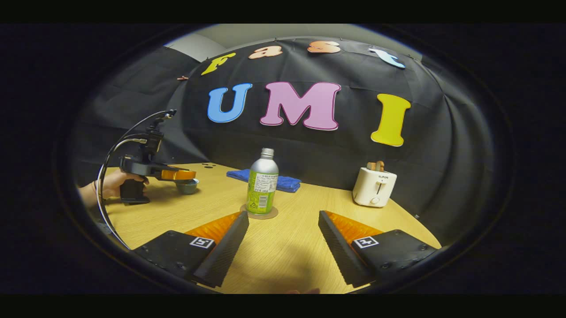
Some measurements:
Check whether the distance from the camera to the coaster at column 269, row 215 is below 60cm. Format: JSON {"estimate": true}
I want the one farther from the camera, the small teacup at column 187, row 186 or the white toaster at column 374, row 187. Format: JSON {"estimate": "white toaster"}
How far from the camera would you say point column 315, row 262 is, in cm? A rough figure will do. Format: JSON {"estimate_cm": 15}
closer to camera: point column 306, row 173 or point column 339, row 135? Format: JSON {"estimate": "point column 339, row 135"}
